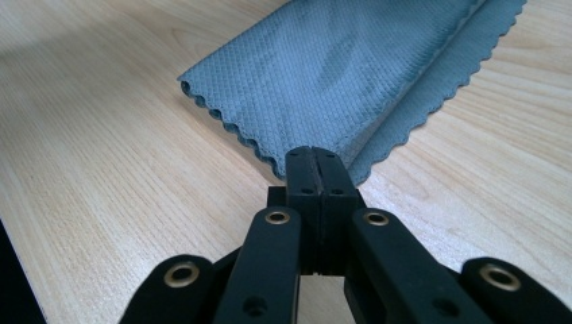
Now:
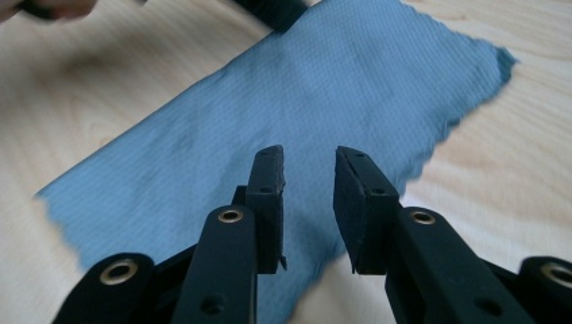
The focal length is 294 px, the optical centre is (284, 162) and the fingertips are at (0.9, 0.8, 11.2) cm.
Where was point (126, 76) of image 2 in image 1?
[213, 12]
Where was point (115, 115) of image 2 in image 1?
[213, 37]
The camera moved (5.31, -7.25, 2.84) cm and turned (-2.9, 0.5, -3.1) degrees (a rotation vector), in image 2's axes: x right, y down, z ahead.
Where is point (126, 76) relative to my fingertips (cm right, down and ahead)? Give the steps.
Match in image 1: (213, 12)
Lens distortion: small
With the camera's turn undone = (213, 12) rotated by (2.9, -0.5, 3.1) degrees = (217, -11)
Disparity in x = 217 - 126 = 91 px
Pixels from centre = 217 - 284 = -67 px
Depth = (focal length × move right - pixels from centre × move ahead) / disparity = (294 × 5.31 - (-67) × 2.84) / 91 = (1561.14 - (-190.28)) / 91 = 1751.42 / 91 = 19.2 cm
Right of the camera ≈ -10.5 cm
Down from the camera ≈ -5.7 cm
Offset = (right, down, depth) - fingertips = (-10.5, -5.7, 19.2) - (0.9, 0.8, 11.2) = (-11.4, -6.5, 8.0) cm
Is that point where the fingertips would close? no
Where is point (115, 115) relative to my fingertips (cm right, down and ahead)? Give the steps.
Match in image 1: (213, 37)
Lens distortion: small
With the camera's turn undone = (213, 37) rotated by (2.9, -0.5, 3.1) degrees = (216, 15)
Disparity in x = 216 - 115 = 101 px
Pixels from centre = 216 - 284 = -68 px
Depth = (focal length × move right - pixels from centre × move ahead) / disparity = (294 × 5.31 - (-68) × 2.84) / 101 = (1561.14 - (-193.12)) / 101 = 1754.26 / 101 = 17.4 cm
Right of the camera ≈ -10.2 cm
Down from the camera ≈ -2.8 cm
Offset = (right, down, depth) - fingertips = (-10.2, -2.8, 17.4) - (0.9, 0.8, 11.2) = (-11.1, -3.6, 6.2) cm
Is that point where the fingertips would close? no
